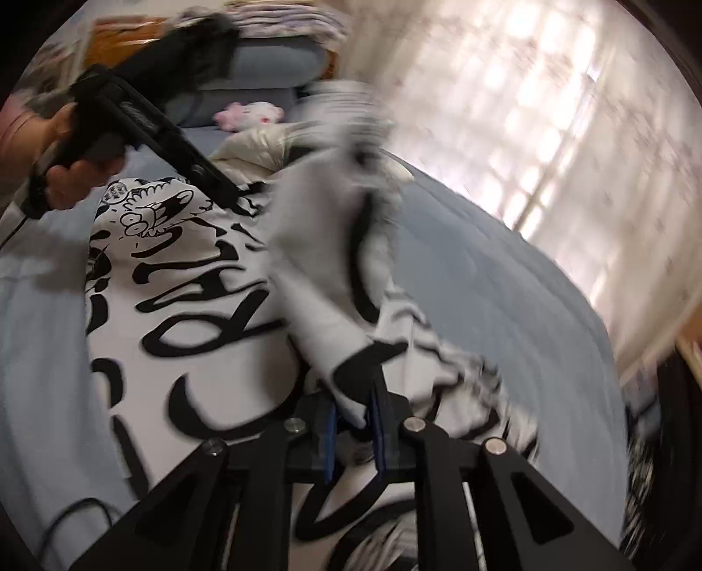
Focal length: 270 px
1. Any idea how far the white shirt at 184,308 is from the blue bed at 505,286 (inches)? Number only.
22.4
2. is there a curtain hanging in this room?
yes, a pale, light curtain hangs over the bright window.
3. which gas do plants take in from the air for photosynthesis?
carbon dioxide
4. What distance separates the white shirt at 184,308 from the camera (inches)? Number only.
7.8
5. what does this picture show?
a black gripper is pinching a white garment with black printing on a bed, while a hand holds another black gripper on the left.
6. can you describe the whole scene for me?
a white piece of clothing with bold black lettering and cartoon-style prints lies on a blue-grey bed, and part of it is being lifted by a black gripper. a person's hand on the left holds another black device over the fabric. behind them are some folded bedding, a small pink and white plush-looking thing, and a bright window with a pale curtain.
